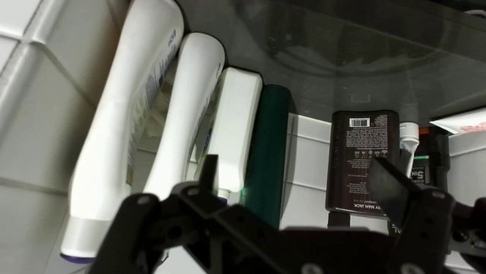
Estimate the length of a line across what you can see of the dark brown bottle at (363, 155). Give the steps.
Real span ≈ 13.4 cm
Endpoints: (358, 214), (367, 111)
Apparent span = √((367 − 358)² + (214 − 111)²) = 103 px
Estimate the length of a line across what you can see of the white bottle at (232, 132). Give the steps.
Real span ≈ 4.4 cm
Endpoints: (212, 129), (251, 136)
Apparent span = √((251 − 212)² + (136 − 129)²) = 40 px
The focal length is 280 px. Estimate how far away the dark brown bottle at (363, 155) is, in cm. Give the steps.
Depth = focal length × real span / apparent span = 280 × 13.4 / 103 = 36.4 cm
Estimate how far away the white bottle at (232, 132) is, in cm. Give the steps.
Depth = focal length × real span / apparent span = 280 × 4.4 / 40 = 30.8 cm
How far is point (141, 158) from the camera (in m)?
0.367
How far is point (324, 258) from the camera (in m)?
0.074
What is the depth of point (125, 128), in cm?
20.3
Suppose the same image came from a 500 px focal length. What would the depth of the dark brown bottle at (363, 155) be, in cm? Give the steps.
Depth = focal length × real span / apparent span = 500 × 13.4 / 103 = 65.0 cm
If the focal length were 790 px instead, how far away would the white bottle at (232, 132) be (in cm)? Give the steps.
Depth = focal length × real span / apparent span = 790 × 4.4 / 40 = 86.9 cm
